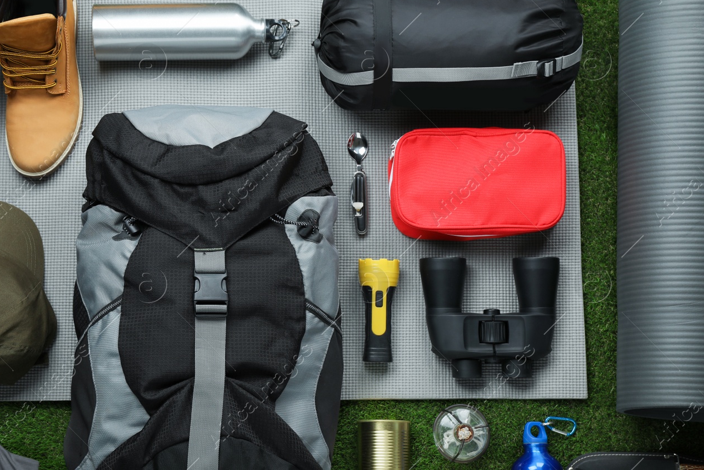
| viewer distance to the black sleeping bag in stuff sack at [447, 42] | 1.345 meters |
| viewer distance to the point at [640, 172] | 1.418 meters |
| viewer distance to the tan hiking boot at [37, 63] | 1.415 meters |
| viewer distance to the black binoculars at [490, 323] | 1.404 meters |
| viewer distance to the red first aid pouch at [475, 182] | 1.403 meters |
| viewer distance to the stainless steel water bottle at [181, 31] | 1.429 meters |
